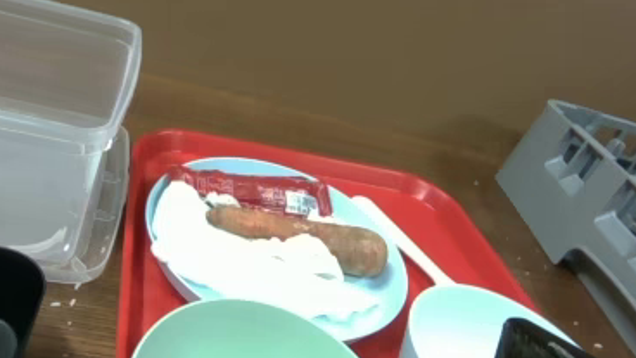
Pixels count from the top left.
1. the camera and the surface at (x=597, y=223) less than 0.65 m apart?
Yes.
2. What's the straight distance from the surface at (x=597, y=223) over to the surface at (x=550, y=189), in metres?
Roughly 0.072 m.
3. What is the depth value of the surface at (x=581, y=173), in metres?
Roughly 0.551 m.
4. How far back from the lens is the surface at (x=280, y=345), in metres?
Roughly 0.294 m.
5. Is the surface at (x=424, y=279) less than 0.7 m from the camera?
Yes.
